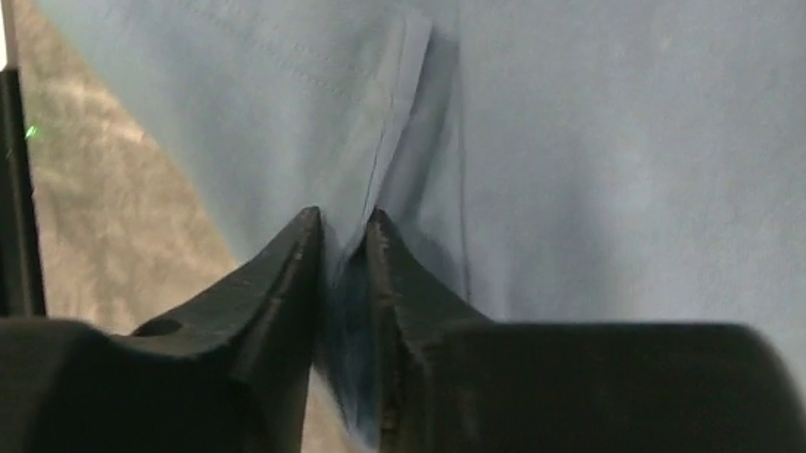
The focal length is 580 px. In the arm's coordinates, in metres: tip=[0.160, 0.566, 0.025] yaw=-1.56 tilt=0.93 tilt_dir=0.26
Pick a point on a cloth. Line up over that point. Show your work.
Cloth: at (518, 25)
Going straight down, the gripper lands at: (341, 222)
Offset right in the image ≈ 0.044 m
Offset up in the image ≈ 0.049 m
Image right, in the arm's axes = (cos(yaw), sin(yaw)) = (cos(-1.56), sin(-1.56)) = (0.011, -1.000)
Image up, in the arm's axes = (-sin(yaw), cos(yaw)) = (1.000, 0.011)
Move = offset right × image right + offset up × image up = 0.044 × (0.011, -1.000) + 0.049 × (1.000, 0.011) = (0.049, -0.043) m
Goal = tip + move = (0.160, 0.566) + (0.049, -0.043) = (0.209, 0.523) m
Length of the move = √(0.049² + (-0.043)²) = 0.065 m
Already lined up (within 0.02 m)? 0.065 ≥ 0.02, so no
